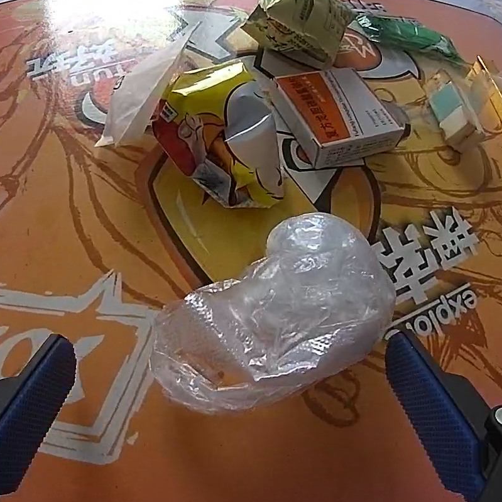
Could a parallel gripper set to 6 centimetres close around the yellow snack bag at (x=213, y=124)? Reply YES or NO.
YES
Say which is nearer to the lens: the orange-and-white box at (x=328, y=110) or the yellow snack bag at (x=213, y=124).
the yellow snack bag
